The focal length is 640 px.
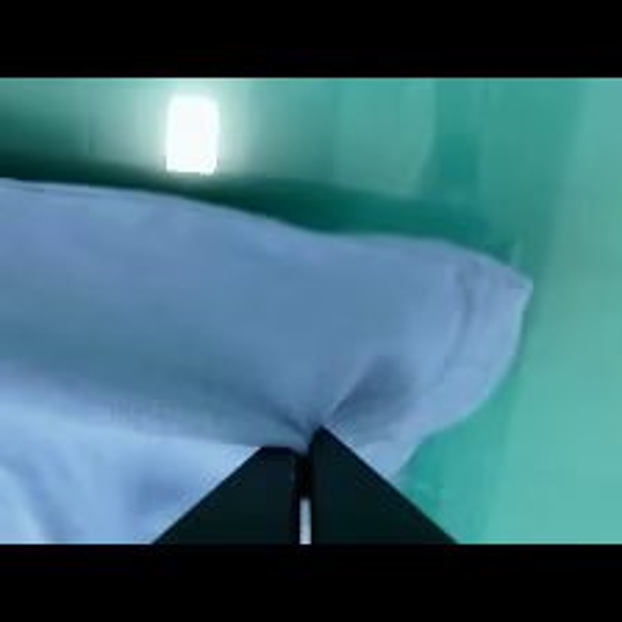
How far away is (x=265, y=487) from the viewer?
0.125 metres

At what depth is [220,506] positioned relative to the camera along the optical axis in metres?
0.116

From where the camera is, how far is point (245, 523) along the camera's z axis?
110 mm

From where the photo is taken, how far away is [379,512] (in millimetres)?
114

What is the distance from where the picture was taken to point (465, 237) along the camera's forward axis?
10.39 inches

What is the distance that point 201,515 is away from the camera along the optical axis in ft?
0.367

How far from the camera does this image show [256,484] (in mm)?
126

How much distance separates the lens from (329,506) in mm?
119
